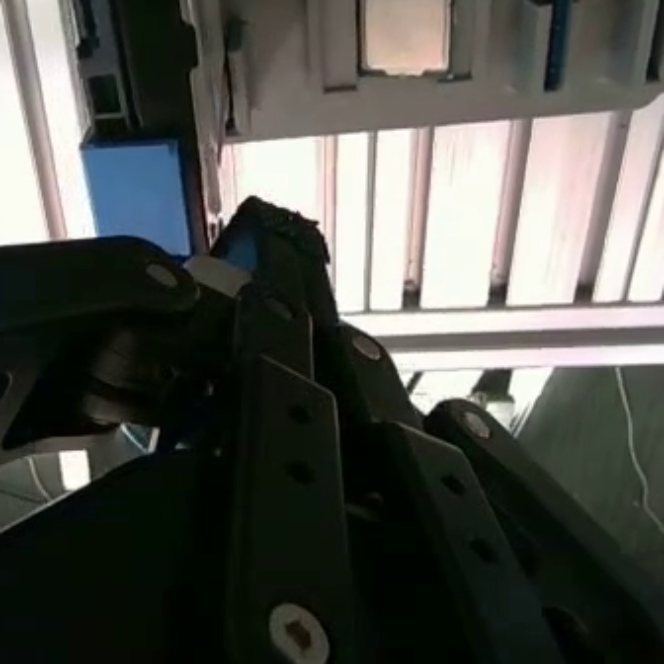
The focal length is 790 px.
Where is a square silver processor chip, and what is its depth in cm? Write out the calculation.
Position in the image: (408, 14)
Opposite edges: (362, 28), (449, 28)
Size in pixels = 449 - 362 = 87 px
Physical size ≈ 3.1 cm
Distance from the camera = focal length · physical size / size in pixels = 790 · 3.1 / 87 = 28.1 cm
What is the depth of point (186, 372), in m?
0.111
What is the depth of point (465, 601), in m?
0.076
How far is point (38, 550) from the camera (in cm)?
6.9
